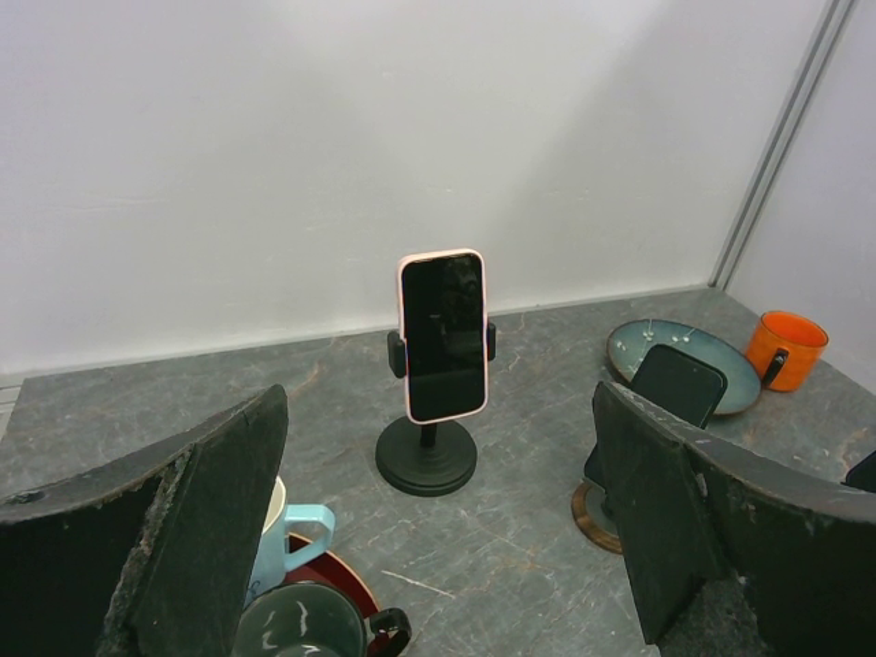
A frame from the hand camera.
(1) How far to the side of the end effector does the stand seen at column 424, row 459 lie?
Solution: left by 0.020 metres
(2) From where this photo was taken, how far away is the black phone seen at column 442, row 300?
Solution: 0.444 metres
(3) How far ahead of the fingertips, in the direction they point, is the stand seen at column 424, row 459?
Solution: 0.180 metres
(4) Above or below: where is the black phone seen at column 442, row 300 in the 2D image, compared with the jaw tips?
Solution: above
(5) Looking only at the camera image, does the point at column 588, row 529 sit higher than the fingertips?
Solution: no
